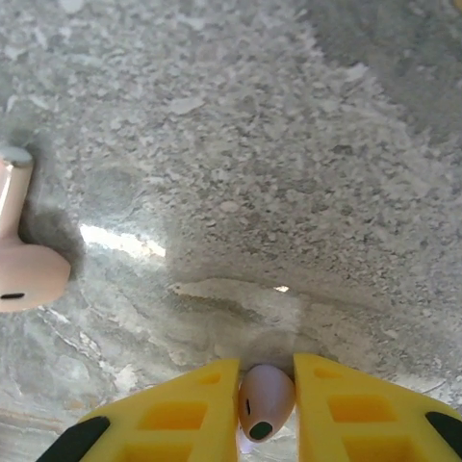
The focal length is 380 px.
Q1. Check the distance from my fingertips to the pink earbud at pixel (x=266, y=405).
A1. 11 mm

